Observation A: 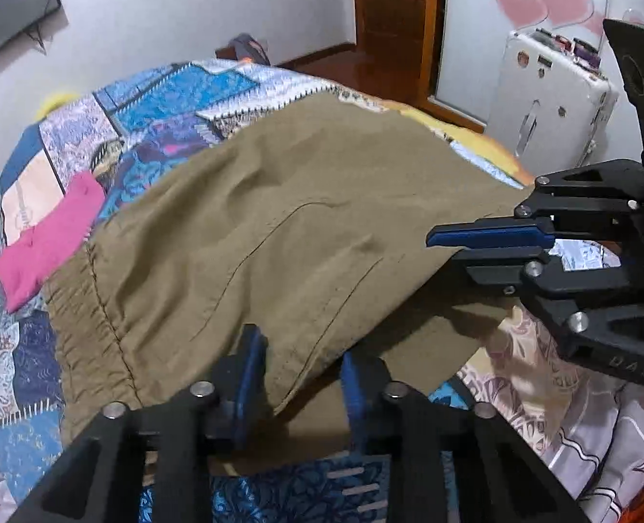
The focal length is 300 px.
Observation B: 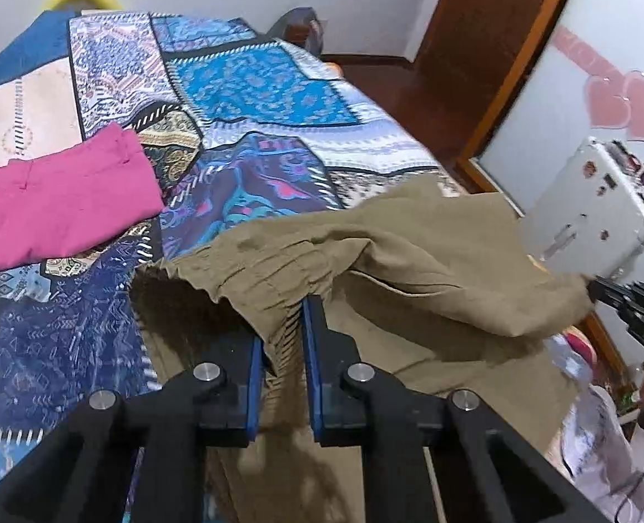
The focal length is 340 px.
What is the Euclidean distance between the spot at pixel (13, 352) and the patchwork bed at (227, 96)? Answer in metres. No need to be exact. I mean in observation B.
0.42 m
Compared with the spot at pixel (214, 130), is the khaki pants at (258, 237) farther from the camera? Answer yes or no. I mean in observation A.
No
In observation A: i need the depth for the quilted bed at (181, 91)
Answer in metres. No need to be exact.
0.47 m
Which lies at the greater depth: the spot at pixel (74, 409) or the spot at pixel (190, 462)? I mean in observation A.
The spot at pixel (74, 409)
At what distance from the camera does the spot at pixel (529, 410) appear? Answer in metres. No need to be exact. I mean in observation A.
0.13 m
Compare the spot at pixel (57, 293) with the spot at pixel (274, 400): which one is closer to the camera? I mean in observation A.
The spot at pixel (274, 400)
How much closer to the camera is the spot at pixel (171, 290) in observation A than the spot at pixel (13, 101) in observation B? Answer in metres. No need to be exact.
0.18 m
